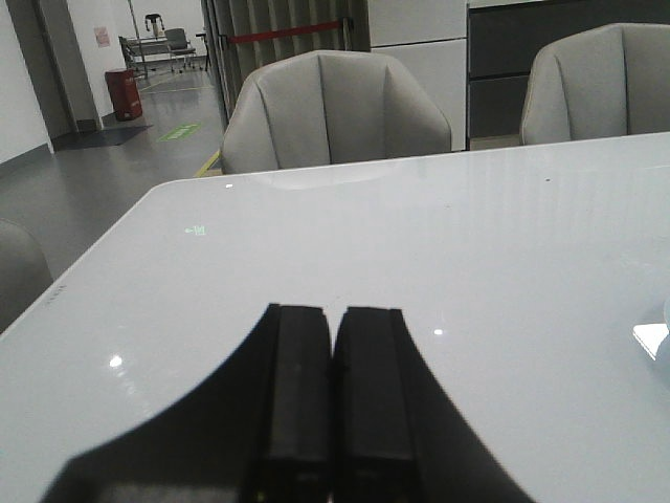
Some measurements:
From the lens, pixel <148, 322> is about 0.492 meters away.
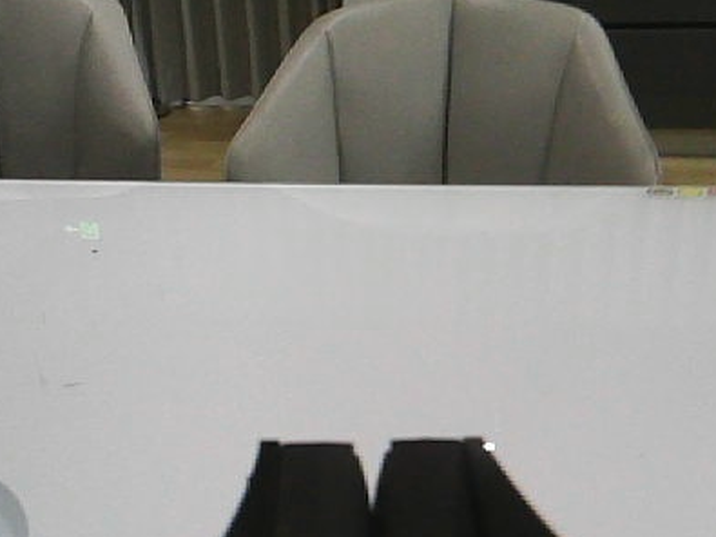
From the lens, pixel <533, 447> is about 0.499 meters away.
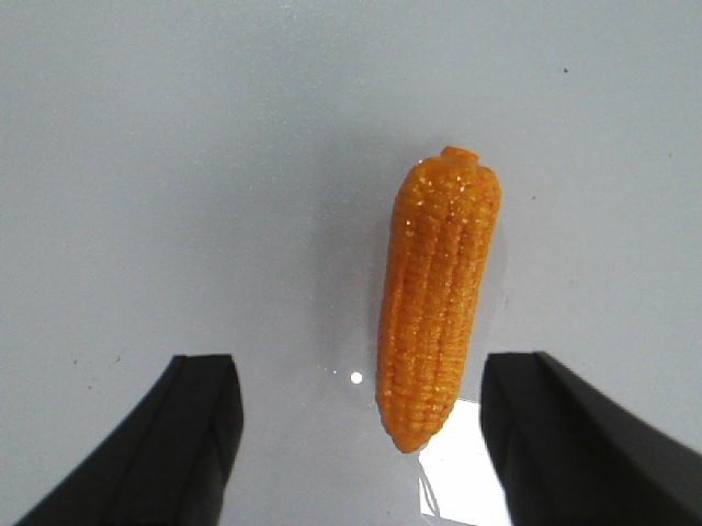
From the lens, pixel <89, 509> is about 0.072 meters away.
